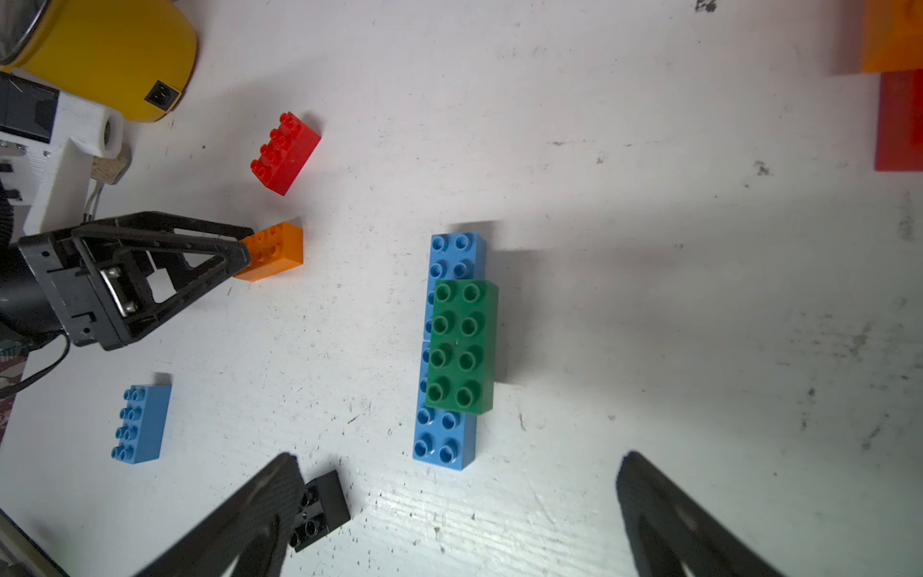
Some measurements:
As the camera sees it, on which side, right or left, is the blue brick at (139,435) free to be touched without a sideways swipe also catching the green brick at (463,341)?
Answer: left
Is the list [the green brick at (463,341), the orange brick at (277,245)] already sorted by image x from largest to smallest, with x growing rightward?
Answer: yes
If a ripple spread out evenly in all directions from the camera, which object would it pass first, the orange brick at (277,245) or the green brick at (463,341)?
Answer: the green brick
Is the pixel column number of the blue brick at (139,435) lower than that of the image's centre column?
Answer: yes
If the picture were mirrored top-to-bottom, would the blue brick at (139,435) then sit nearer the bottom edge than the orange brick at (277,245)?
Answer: no
